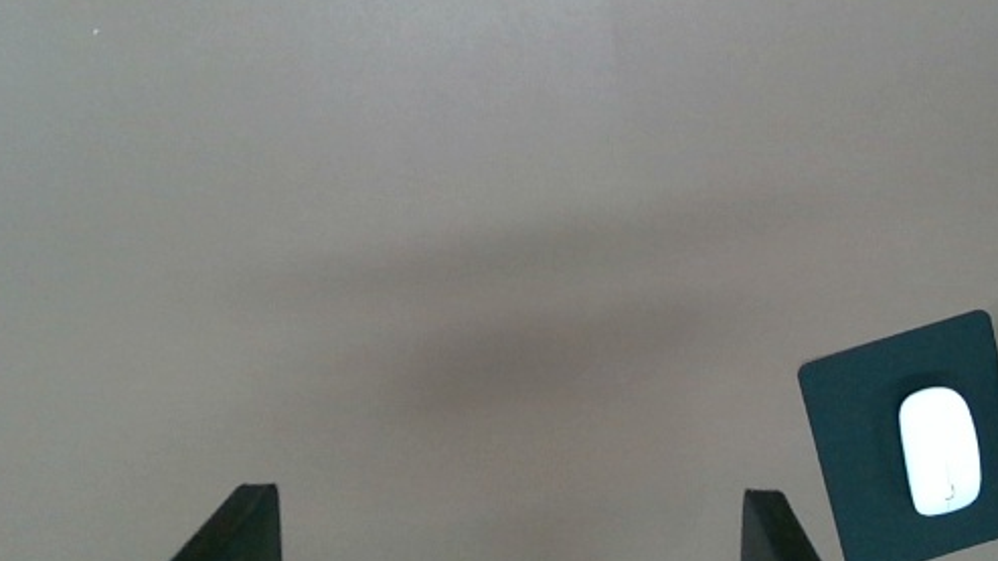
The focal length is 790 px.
Q: Of the two sideways gaps around the mouse, is the gap to the left border the smaller one?
Options: yes | no
A: no
Q: Someone sees this photo reflected in a mirror. Which half, left or right, should they look at to find the mouse?
Options: right | left
A: left
